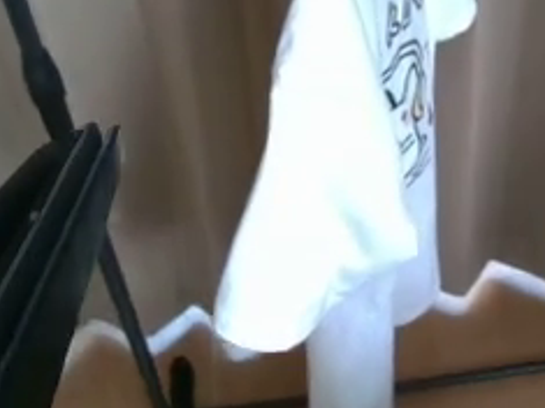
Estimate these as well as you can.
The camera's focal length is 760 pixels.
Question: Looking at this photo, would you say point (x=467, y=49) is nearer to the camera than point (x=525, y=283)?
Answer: Yes

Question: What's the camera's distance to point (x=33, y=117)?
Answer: 1105 mm

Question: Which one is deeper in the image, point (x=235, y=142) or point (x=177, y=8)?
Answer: Point (x=235, y=142)

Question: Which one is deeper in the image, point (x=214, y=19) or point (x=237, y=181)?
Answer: Point (x=237, y=181)

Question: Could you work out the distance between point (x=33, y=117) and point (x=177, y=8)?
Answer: 287 mm

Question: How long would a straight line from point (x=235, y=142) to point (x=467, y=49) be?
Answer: 365 mm

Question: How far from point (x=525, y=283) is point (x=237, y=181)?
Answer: 654 mm

